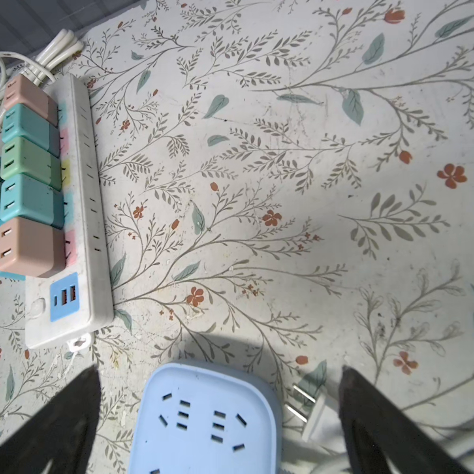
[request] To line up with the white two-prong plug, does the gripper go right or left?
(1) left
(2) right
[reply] (2) right
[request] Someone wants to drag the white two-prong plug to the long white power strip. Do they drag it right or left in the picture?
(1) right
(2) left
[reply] (2) left
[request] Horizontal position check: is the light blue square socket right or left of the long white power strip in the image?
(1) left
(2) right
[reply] (2) right
